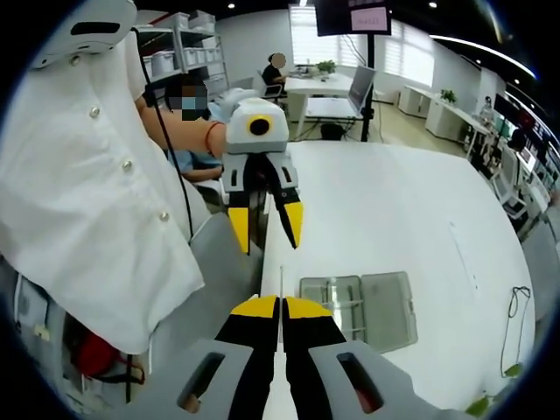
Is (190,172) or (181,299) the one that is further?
(190,172)

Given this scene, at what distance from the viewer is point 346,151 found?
68.3 centimetres

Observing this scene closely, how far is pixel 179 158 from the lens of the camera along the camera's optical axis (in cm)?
84.2

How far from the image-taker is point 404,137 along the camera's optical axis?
2346 millimetres

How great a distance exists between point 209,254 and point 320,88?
2067 millimetres

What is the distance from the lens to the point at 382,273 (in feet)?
1.048

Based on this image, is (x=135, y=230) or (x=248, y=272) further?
(x=248, y=272)

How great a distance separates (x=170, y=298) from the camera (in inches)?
7.88

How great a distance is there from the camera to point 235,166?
0.214 metres

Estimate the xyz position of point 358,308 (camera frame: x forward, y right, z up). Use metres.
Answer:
(0.295, 0.147, -0.177)

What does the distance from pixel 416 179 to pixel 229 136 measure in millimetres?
671

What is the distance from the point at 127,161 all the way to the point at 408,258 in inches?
21.75

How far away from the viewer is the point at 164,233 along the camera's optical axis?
0.657 ft

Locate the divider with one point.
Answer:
(280, 278)

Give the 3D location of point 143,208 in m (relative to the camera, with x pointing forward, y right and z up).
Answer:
(0.172, -0.157, 0.007)

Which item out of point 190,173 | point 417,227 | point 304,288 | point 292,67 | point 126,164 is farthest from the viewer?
point 292,67

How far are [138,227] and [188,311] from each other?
0.153m

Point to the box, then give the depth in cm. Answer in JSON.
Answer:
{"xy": [359, 302], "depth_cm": 29.0}

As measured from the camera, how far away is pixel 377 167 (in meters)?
0.604
